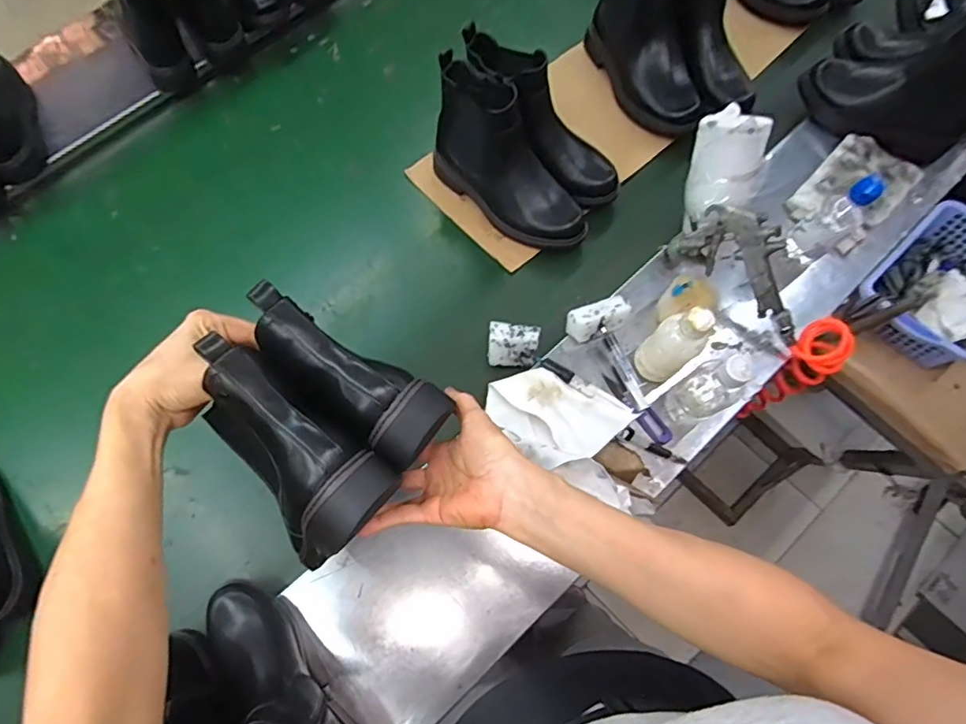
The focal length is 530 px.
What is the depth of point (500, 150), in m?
0.715
